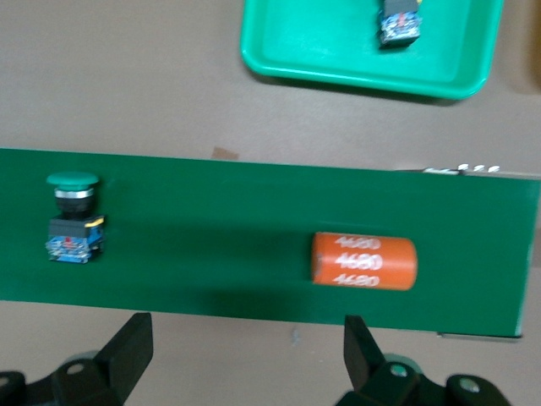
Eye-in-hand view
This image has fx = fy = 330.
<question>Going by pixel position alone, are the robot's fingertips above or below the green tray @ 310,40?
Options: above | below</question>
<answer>below</answer>
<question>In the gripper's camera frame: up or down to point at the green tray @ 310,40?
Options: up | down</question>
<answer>up</answer>
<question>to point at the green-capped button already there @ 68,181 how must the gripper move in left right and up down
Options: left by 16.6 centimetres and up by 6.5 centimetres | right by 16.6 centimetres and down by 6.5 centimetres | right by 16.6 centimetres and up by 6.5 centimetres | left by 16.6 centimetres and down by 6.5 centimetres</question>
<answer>left by 16.6 centimetres and up by 6.5 centimetres</answer>
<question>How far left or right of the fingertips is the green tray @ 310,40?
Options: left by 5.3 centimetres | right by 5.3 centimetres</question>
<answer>right by 5.3 centimetres</answer>
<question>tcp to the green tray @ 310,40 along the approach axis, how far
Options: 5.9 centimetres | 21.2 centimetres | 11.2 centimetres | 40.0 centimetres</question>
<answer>21.2 centimetres</answer>
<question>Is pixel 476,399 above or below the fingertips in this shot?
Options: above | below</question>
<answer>below</answer>
